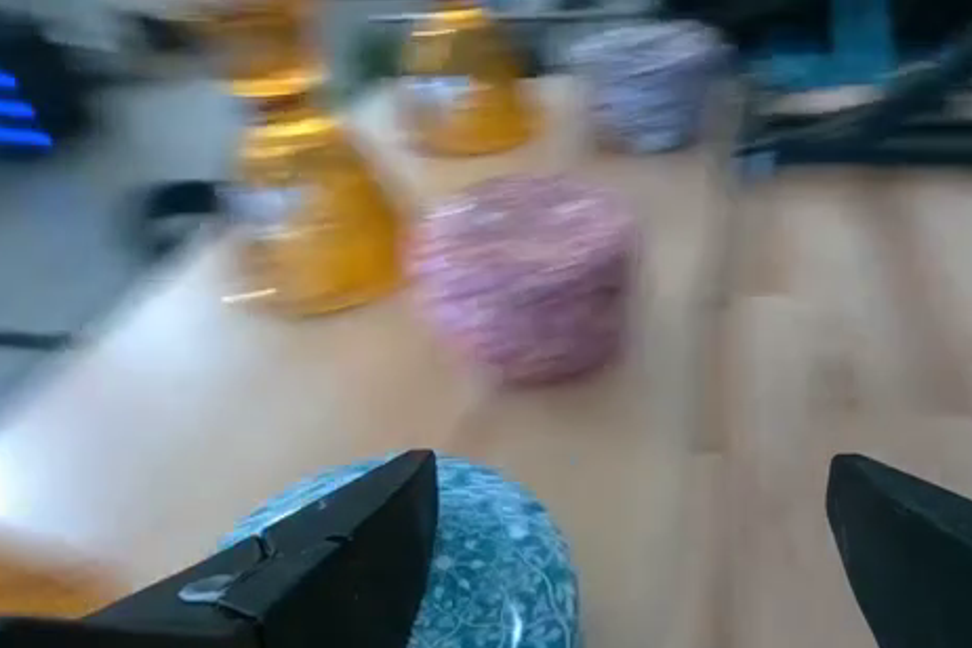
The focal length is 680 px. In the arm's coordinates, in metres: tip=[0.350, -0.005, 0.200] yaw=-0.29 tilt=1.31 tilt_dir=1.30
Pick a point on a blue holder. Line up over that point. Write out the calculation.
Blue holder: pixel (459, 604)
Going straight down, the gripper lands at: (641, 645)
Gap right in the picture: about -0.027 m
Gap up in the picture: about -0.017 m, after correcting for the viewing angle (in raw pixels, the point is above the landing spot)
Picture right, in the arm's axes = (cos(yaw), sin(yaw)) = (cos(-0.29), sin(-0.29)) = (0.958, -0.286)
Picture up, in the arm's axes = (-sin(yaw), cos(yaw)) = (0.286, 0.958)
Move = gap right * picture right + gap up * picture up = -0.027 * (0.958, -0.286) + (-0.017) * (0.286, 0.958) = (-0.031, -0.009) m
Target = tip + move = (0.350, -0.005) + (-0.031, -0.009) = (0.319, -0.014) m
Length of the move = sqrt((-0.031)^2 + (-0.009)^2) = 0.032 m
Lined up already (within 0.02 m)? 0.032 >= 0.02, so no
